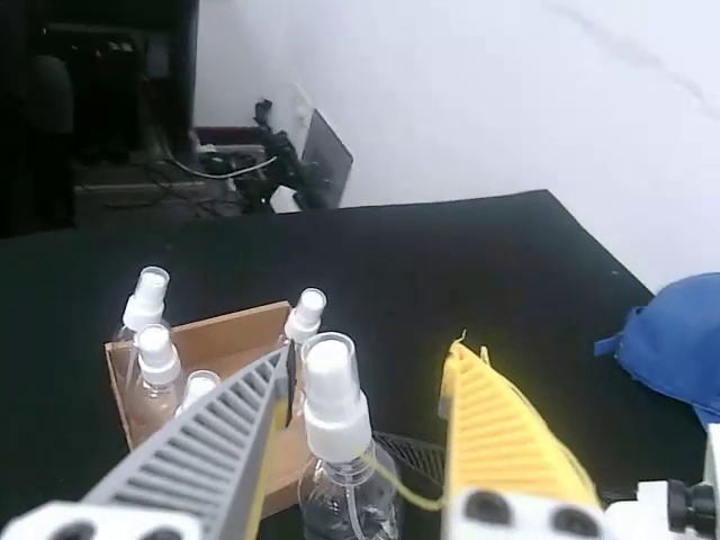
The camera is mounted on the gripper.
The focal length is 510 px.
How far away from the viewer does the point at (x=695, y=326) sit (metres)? 0.523
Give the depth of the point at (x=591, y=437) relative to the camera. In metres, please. 0.516
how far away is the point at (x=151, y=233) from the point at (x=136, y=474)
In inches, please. 22.3
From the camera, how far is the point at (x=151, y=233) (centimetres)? 61.0
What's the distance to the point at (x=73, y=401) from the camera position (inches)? 17.7
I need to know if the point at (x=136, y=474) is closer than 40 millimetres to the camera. no
